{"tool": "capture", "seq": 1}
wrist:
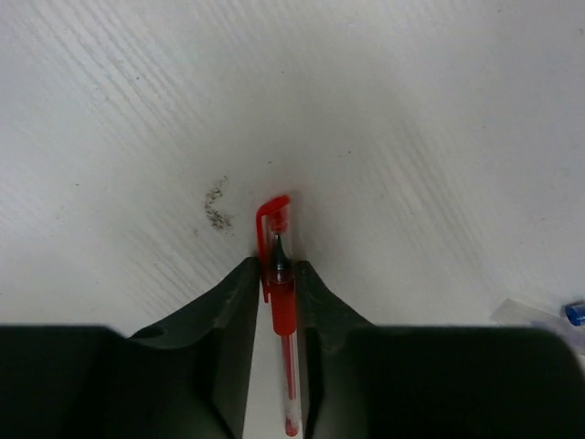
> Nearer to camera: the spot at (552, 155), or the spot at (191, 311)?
The spot at (191, 311).
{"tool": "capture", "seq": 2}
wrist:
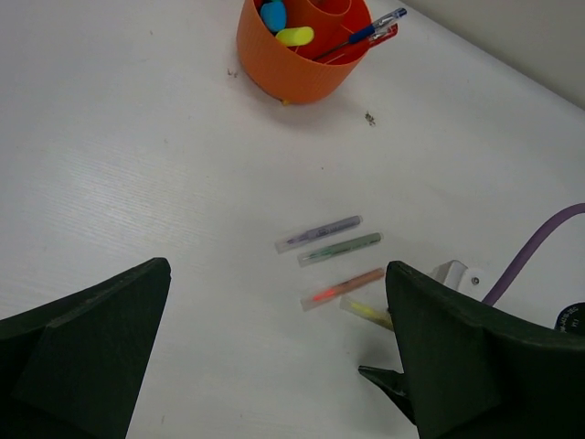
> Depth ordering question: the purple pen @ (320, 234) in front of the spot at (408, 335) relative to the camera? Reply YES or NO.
NO.
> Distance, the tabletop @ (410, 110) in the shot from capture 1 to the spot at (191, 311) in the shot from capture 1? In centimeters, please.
9.4cm.
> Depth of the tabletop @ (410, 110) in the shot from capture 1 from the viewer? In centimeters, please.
11.9cm.
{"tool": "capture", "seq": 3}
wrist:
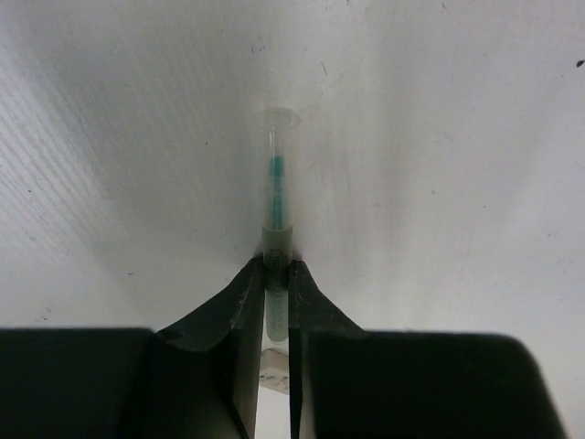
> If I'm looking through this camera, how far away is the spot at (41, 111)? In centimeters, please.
9.5cm.
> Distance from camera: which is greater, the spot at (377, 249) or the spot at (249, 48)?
The spot at (377, 249).
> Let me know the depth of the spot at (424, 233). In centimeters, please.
14.3cm.
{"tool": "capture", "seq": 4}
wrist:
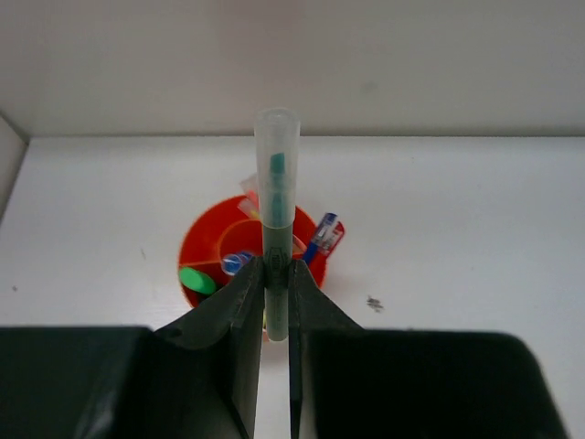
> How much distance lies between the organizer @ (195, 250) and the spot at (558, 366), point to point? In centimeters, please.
43.4cm.
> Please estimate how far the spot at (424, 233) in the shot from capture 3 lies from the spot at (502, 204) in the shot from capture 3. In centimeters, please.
3.1cm.
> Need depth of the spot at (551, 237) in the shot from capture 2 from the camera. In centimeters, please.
57.6cm.
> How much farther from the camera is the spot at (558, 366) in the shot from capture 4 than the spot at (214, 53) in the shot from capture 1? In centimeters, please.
29.7cm.
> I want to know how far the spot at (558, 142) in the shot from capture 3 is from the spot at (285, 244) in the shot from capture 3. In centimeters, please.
10.0cm.
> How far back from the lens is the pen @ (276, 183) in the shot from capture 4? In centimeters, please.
11.5cm.
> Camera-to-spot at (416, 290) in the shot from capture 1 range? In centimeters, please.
15.7cm.
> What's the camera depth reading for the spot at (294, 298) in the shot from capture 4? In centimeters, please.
9.9cm.
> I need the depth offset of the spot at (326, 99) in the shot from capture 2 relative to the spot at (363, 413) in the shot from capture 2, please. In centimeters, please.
9.8cm.
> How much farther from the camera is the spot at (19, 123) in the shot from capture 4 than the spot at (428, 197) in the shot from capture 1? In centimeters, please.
36.7cm.
